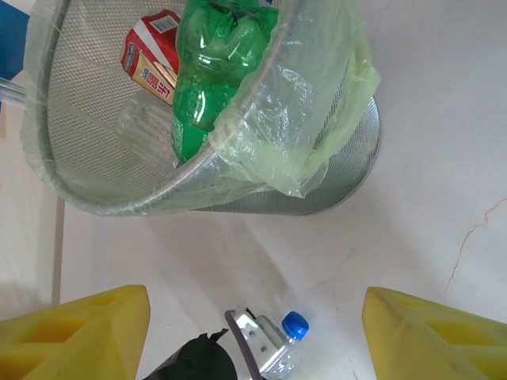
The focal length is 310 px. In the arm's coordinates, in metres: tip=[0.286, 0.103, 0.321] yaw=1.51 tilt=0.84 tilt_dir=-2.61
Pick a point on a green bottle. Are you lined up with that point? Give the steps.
Green bottle: pixel (210, 80)
Where the gripper would land if it went straight down: (400, 267)
Gap right in the picture ≈ -0.054 m
Gap up in the picture ≈ 0.109 m
Picture right, in the arm's axes = (cos(yaw), sin(yaw)) = (cos(1.51), sin(1.51)) = (0.061, 0.998)
Picture up, in the arm's axes = (-sin(yaw), cos(yaw)) = (-0.998, 0.061)
Move = gap right × picture right + gap up × picture up = -0.054 × (0.061, 0.998) + 0.109 × (-0.998, 0.061) = (-0.112, -0.047) m
New position = tip + move = (0.286, 0.103) + (-0.112, -0.047) = (0.174, 0.056) m
Length of the move = √((-0.112)² + (-0.047)²) = 0.121 m
Lined up (within 0.02 m)? 0.121 ≥ 0.02, so no
